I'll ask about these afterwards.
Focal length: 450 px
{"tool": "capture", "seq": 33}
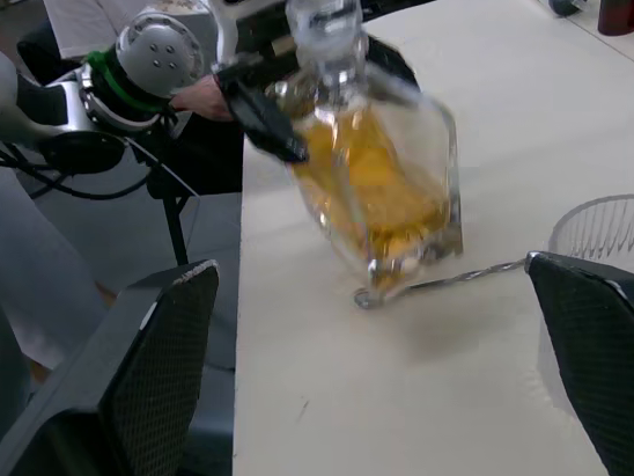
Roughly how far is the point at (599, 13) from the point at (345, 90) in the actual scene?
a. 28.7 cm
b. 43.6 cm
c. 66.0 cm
b

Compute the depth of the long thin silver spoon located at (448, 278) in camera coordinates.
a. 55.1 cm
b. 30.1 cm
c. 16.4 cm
b

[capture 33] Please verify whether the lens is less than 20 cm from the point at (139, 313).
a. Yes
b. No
a

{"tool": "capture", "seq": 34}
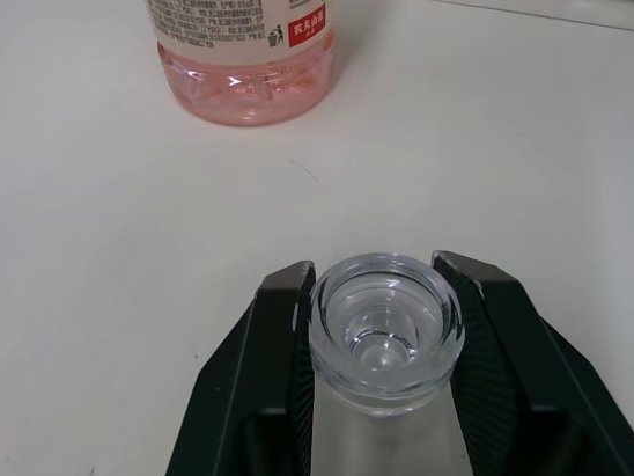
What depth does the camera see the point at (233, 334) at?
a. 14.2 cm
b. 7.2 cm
b

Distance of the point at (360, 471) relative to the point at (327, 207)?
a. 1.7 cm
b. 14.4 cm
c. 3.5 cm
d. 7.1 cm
d

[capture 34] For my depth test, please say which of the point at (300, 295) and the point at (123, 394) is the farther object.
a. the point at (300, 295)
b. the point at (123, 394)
b

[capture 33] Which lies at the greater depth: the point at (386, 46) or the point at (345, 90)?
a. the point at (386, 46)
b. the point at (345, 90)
a

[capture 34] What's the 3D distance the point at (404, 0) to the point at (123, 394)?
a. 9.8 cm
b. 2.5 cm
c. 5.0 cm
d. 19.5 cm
d

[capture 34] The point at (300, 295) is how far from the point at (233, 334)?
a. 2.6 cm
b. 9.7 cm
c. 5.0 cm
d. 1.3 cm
d

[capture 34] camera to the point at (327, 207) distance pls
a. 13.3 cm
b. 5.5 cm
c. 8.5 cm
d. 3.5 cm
a

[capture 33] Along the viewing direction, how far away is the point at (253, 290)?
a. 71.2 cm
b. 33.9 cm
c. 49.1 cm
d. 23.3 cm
b

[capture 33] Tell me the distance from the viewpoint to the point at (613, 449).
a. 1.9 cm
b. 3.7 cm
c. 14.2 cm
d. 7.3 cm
d

